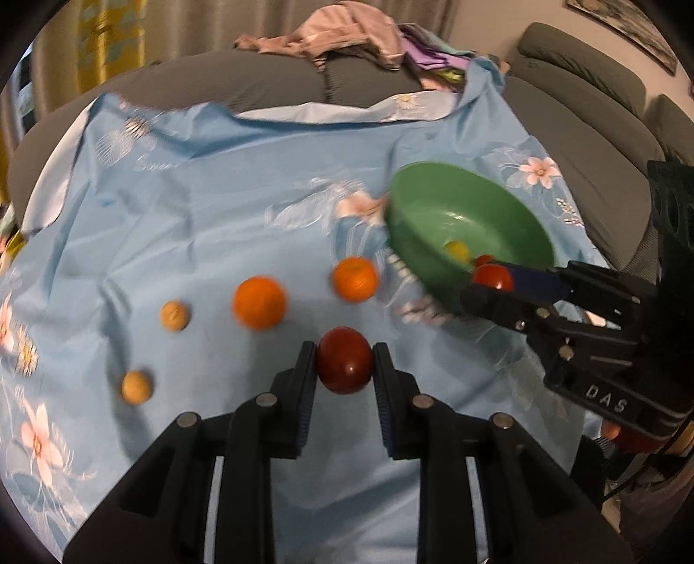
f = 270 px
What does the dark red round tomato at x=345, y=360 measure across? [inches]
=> Approximately 1.0 inches.
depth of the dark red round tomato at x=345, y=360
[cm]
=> Approximately 10.4 centimeters.
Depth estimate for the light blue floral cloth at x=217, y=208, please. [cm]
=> Close to 29.2 centimeters.
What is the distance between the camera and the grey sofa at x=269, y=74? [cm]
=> 39.5 centimeters from the camera.
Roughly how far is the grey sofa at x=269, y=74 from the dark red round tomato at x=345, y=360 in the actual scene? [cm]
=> Roughly 56.1 centimeters.
